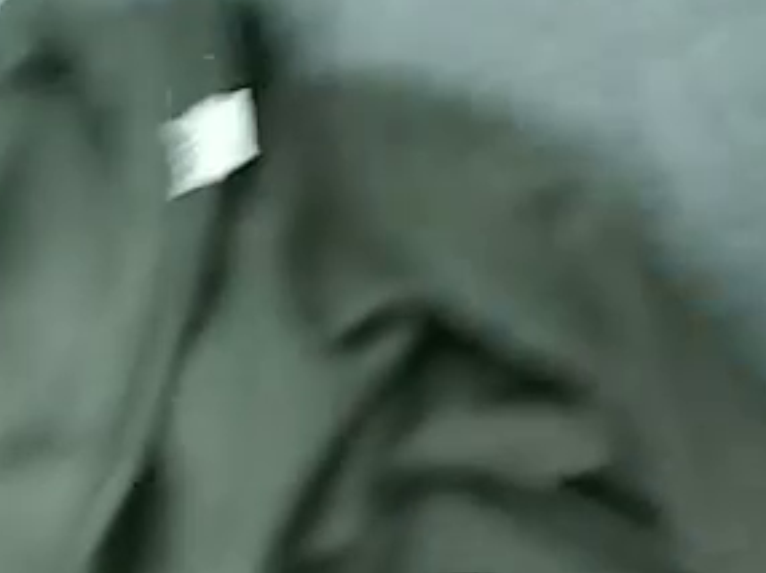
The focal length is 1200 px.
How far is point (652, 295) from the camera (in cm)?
22.6
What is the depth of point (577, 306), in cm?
22.8
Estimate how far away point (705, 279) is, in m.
0.261
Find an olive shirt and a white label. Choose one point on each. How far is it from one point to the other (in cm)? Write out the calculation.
Olive shirt: at (387, 360), depth ≈ 22.7 cm
White label: at (210, 140), depth ≈ 22.6 cm
Gap in the image plane ≈ 5.3 cm
Depth gap = 22.7 − 22.6 = 0.1 cm
Distance = √(gap in the image plane² + depth gap²) = √(5.3² + 0.1²) = 5.3 cm
